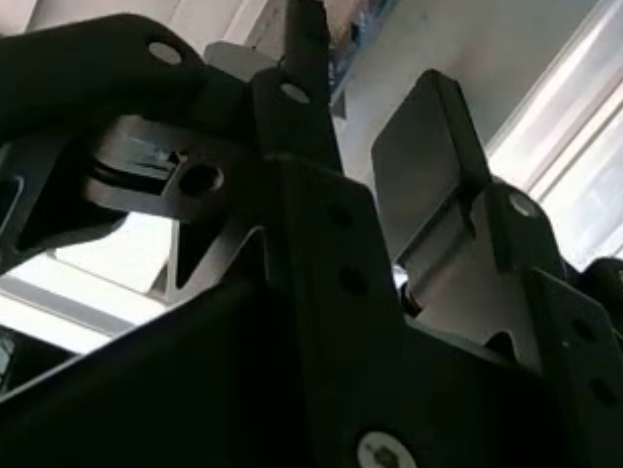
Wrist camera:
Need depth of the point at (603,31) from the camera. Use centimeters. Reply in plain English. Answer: The point at (603,31) sits 20.0 cm from the camera.
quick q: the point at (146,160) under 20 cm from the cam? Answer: Yes.
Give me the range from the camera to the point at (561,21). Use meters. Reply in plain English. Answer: Looking through the camera, the point at (561,21) is about 0.195 m away.
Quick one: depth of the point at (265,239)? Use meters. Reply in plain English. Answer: Along the camera's viewing axis, the point at (265,239) is 0.093 m out.
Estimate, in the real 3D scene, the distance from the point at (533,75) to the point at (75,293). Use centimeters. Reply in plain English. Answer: The distance of the point at (533,75) from the point at (75,293) is about 15.7 cm.
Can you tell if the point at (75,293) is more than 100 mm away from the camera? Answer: Yes.
